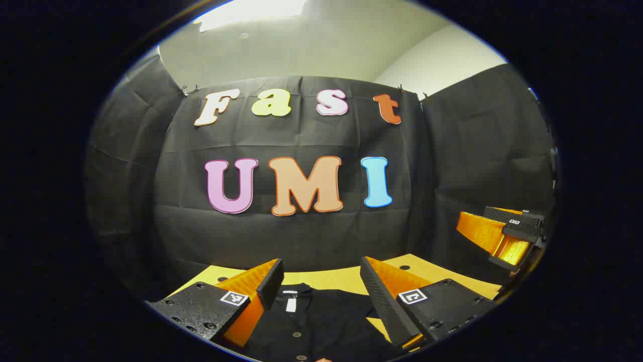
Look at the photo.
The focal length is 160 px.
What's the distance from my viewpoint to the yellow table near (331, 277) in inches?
Its depth is about 23.2 inches.
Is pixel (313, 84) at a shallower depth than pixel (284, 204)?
no
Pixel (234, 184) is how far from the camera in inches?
About 26.6 inches.
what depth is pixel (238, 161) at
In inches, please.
The camera is 26.9 inches from pixel (238, 161).
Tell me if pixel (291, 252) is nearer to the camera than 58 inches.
yes
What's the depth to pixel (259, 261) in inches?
25.2 inches or so.
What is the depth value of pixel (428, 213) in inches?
I'd estimate 29.0 inches.
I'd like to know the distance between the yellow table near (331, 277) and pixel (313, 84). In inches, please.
About 46.5 inches, straight-line.
